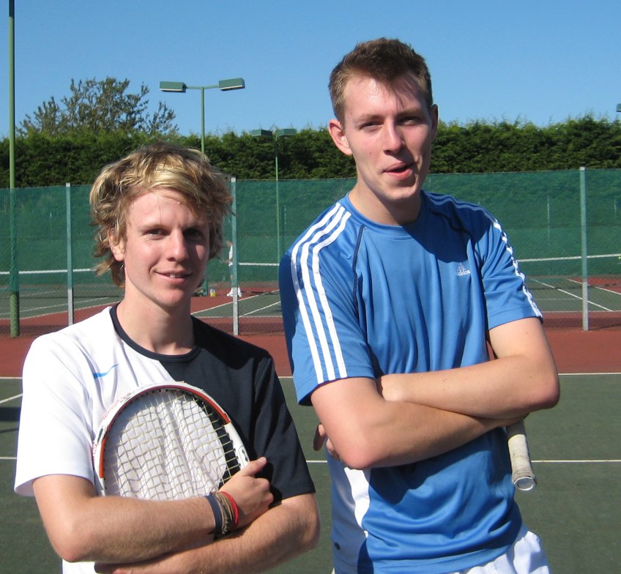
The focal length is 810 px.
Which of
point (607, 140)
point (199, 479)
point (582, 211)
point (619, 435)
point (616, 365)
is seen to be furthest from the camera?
point (607, 140)

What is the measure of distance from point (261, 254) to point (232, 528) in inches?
541

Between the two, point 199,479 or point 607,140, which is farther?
point 607,140

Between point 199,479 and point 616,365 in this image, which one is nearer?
point 199,479

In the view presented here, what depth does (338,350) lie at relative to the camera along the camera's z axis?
73.9 inches

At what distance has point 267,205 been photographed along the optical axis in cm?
1461

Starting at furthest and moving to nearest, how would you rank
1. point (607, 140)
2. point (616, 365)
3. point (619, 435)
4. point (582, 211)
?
point (607, 140) → point (582, 211) → point (616, 365) → point (619, 435)

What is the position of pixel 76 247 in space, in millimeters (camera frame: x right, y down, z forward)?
(-4861, -814, 16750)

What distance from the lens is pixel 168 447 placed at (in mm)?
1735

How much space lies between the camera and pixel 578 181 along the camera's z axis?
14492 millimetres

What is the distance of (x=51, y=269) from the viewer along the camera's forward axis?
16219 mm

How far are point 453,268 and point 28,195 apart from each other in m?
13.5

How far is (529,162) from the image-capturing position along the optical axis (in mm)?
24188

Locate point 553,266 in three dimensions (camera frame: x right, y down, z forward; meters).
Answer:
(4.55, -0.38, 15.06)

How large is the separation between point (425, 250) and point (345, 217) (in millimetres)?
216

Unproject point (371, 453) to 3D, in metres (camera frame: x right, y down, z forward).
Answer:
(0.14, 0.38, 1.82)

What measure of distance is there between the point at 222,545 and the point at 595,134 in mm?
24296

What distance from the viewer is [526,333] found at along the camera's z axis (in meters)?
2.04

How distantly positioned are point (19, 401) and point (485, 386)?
21.9 feet

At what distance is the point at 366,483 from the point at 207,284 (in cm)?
1538

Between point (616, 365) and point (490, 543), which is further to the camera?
point (616, 365)

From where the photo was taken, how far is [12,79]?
13.0 meters

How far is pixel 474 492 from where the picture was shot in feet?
6.13
